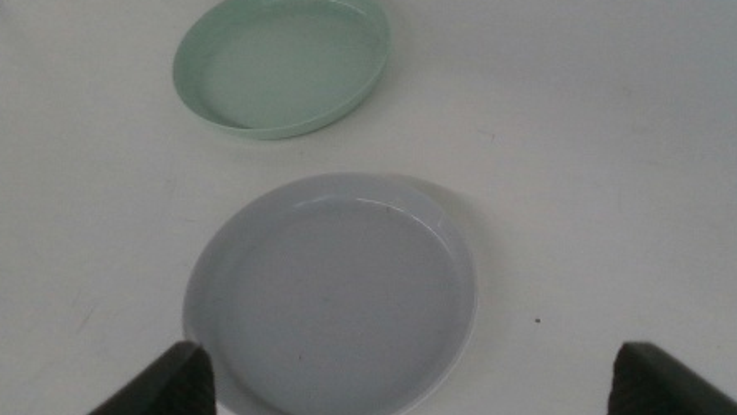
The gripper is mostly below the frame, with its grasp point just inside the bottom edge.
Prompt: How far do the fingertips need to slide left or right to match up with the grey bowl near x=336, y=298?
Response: Left: 2.8 cm

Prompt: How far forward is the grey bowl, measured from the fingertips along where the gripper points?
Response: Approx. 32.4 cm

